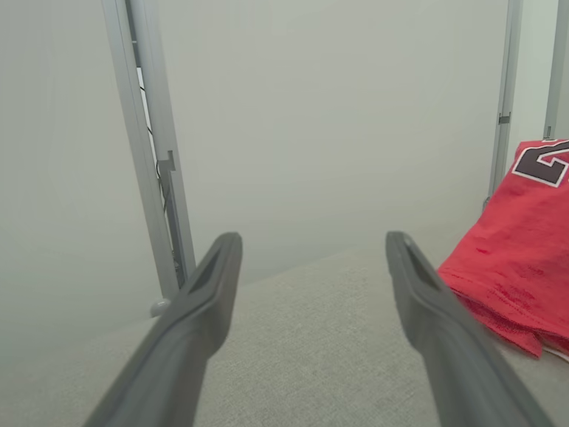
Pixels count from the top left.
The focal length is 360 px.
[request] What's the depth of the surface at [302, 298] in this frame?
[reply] around 0.403 metres
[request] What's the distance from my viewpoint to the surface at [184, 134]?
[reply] around 0.634 metres
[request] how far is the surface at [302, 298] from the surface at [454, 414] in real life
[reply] around 0.347 metres
